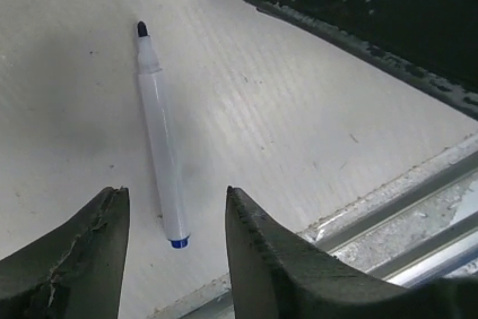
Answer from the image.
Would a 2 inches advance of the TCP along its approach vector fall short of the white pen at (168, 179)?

No.

